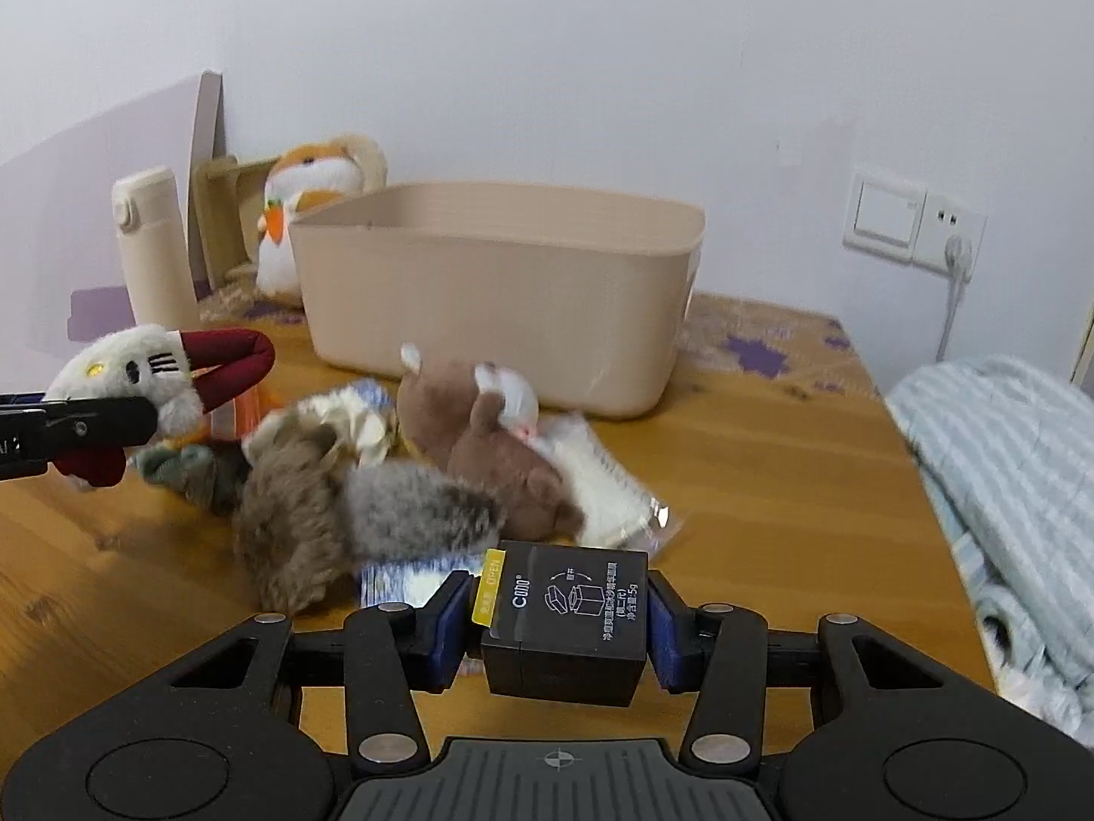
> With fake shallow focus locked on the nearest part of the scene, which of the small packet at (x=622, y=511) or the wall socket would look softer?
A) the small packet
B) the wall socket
B
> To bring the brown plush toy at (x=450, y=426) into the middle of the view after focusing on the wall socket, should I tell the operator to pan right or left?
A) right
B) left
B
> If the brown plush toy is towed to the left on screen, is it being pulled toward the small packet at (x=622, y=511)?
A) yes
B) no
B
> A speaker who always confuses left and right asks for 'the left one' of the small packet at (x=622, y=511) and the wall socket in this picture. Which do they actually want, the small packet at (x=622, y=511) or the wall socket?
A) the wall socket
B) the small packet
A
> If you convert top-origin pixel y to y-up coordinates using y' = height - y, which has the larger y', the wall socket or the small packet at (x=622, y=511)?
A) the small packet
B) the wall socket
B
